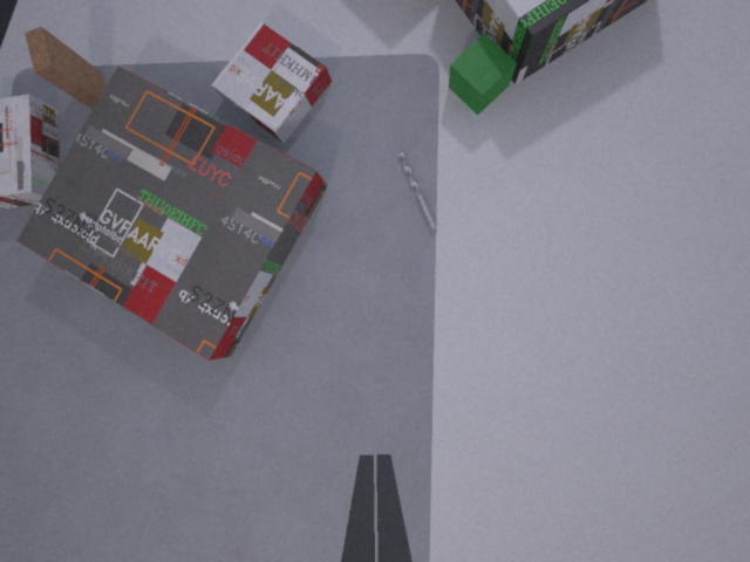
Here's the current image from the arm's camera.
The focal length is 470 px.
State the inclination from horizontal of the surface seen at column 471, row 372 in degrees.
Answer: 0 degrees
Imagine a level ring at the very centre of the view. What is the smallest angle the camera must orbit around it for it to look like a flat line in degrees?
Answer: 82 degrees
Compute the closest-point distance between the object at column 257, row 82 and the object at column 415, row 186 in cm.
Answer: 9 cm
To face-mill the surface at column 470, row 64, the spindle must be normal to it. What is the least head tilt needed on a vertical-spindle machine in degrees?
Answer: 0 degrees
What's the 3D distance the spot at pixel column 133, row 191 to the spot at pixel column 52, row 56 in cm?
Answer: 13 cm
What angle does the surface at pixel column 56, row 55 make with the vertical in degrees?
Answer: 0 degrees
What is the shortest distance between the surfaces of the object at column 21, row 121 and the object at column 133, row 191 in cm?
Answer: 2 cm
